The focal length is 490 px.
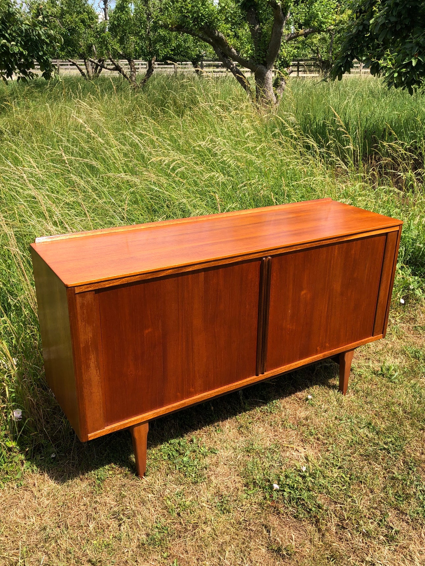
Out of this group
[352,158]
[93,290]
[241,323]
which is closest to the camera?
[93,290]

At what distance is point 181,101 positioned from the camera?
626 centimetres

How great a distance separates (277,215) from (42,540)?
1.75m

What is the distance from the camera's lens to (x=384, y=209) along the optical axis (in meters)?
3.93

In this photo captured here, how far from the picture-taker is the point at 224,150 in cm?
396

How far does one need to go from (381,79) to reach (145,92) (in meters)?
6.51

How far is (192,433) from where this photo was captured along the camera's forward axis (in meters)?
2.34

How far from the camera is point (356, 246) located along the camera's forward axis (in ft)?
7.41

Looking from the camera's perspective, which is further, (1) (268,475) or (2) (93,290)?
(1) (268,475)

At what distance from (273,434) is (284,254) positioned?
890 mm

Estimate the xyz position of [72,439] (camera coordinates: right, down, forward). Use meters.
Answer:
(-0.63, 0.71, 2.24)

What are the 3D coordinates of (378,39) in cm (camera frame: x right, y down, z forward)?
(181, -266, 528)

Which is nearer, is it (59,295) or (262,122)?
(59,295)

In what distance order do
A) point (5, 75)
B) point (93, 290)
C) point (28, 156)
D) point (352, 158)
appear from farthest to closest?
point (5, 75) > point (352, 158) > point (28, 156) > point (93, 290)

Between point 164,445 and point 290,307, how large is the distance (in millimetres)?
846

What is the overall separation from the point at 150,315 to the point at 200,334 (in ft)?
0.81

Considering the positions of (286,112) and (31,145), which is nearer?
(31,145)

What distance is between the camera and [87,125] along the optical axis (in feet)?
13.4

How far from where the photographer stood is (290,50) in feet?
27.2

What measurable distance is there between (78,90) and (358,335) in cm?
707

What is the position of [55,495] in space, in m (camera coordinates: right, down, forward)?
(-0.62, 0.85, 1.98)

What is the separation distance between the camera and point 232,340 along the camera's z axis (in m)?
2.04

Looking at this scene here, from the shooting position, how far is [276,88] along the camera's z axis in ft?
27.6
